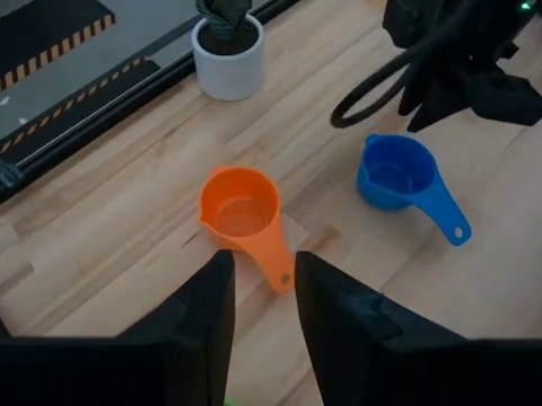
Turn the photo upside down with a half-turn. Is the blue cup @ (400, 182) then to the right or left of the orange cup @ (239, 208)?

Left

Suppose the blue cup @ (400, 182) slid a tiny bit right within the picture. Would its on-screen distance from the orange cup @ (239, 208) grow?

Yes

